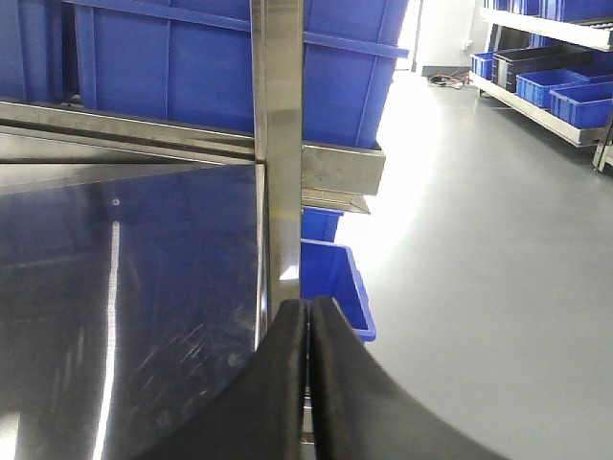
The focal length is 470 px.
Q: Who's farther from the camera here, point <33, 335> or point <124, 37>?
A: point <124, 37>
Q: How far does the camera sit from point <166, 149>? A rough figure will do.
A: 671 mm
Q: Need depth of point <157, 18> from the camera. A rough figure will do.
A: 652 mm
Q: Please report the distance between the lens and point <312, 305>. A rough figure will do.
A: 113 mm
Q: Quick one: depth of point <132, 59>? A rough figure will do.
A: 680 mm
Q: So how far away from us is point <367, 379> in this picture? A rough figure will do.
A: 79 mm
